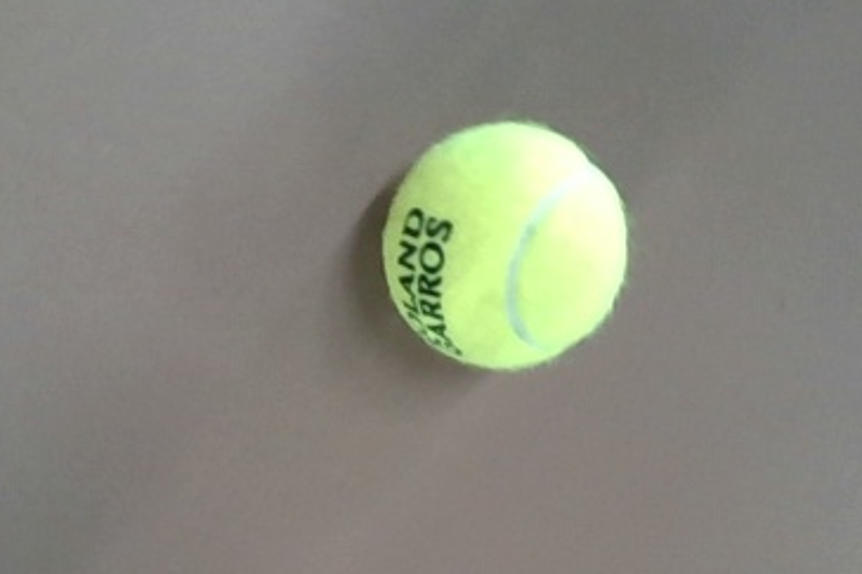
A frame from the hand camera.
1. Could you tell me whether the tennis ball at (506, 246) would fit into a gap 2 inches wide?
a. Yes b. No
b.
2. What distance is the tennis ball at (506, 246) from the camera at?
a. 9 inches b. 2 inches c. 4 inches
a.
